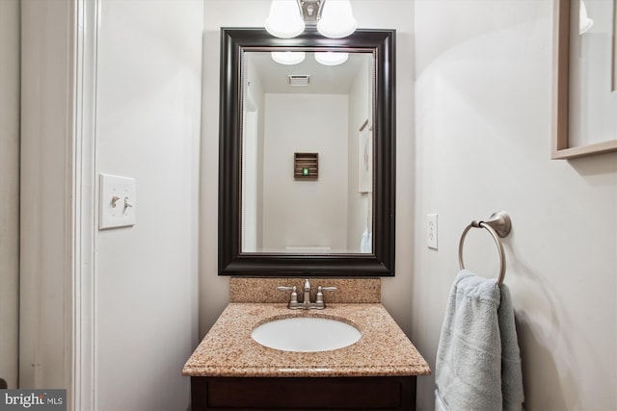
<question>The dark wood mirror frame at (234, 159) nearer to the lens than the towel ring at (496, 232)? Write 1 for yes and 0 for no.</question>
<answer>0</answer>
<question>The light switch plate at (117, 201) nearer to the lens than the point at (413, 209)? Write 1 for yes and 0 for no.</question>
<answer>1</answer>
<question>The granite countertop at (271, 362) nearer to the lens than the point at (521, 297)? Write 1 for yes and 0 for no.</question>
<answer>0</answer>
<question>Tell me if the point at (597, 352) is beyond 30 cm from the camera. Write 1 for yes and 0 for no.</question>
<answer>1</answer>
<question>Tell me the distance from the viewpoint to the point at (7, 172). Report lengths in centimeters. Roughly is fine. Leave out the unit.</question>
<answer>75</answer>
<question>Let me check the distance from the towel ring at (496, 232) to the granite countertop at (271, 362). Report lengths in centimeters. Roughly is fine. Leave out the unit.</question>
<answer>63</answer>
